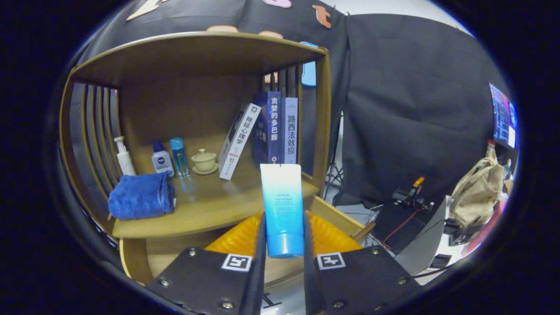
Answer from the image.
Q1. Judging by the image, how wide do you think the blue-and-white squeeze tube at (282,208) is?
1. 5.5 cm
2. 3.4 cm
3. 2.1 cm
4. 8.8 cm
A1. 2.

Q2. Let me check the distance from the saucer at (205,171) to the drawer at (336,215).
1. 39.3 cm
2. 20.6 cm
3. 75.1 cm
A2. 1.

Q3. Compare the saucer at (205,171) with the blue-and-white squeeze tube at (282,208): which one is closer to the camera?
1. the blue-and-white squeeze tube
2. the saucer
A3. 1.

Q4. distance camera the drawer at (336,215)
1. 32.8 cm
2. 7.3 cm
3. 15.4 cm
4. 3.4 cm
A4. 1.

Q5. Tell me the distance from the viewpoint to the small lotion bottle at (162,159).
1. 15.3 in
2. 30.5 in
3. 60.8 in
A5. 1.

